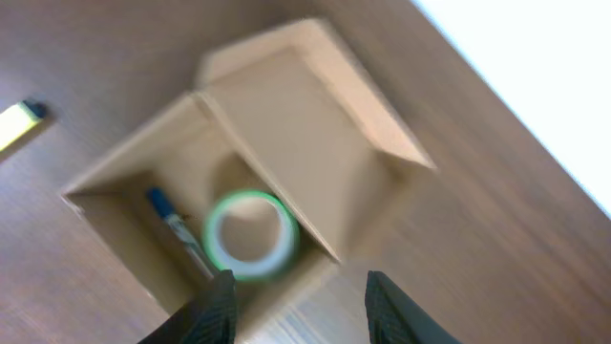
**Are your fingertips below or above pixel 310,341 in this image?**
above

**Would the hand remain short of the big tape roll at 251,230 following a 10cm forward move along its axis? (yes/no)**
yes

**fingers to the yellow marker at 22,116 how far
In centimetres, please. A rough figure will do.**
38cm

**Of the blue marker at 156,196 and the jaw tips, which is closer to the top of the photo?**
the blue marker at 156,196

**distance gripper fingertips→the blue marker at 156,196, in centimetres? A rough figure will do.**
30cm

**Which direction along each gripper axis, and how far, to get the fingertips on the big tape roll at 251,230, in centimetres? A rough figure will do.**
6cm to the left / 14cm down / 23cm forward

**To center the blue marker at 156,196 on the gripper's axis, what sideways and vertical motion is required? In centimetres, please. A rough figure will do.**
16cm to the left / 10cm down

